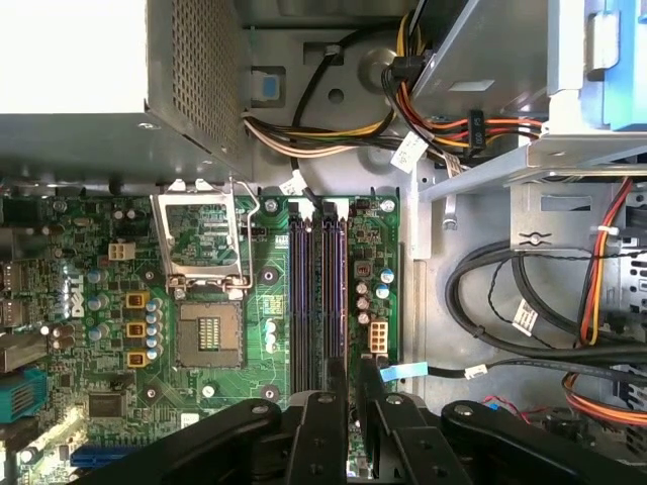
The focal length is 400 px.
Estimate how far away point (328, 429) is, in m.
0.09
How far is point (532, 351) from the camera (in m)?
0.24
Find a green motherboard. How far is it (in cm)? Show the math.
Pixel: (147, 358)
Opposite edges: (46, 340), (398, 335)
Apparent size = √((398 - 46)² + (340 - 335)²) = 352 px
Real size ≈ 22.0 cm
Distance = focal length × real size / apparent size = 400 × 22.0 / 352 = 25.0 cm
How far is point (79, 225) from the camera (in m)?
0.25
